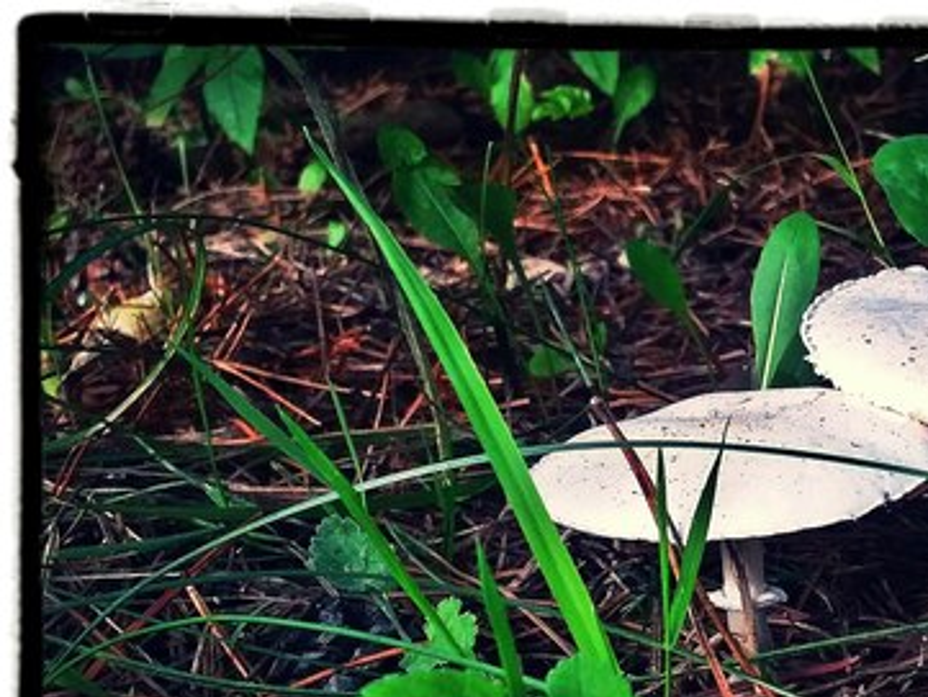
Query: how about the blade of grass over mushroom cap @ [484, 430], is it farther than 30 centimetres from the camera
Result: yep
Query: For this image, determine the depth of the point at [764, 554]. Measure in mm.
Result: 609 millimetres
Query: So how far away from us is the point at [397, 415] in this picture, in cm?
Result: 66.3 centimetres
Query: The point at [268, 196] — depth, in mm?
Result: 757 millimetres
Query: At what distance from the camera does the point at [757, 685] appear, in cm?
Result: 57.1 centimetres
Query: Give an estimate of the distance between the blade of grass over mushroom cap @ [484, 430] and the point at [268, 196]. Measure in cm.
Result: 25.1 centimetres
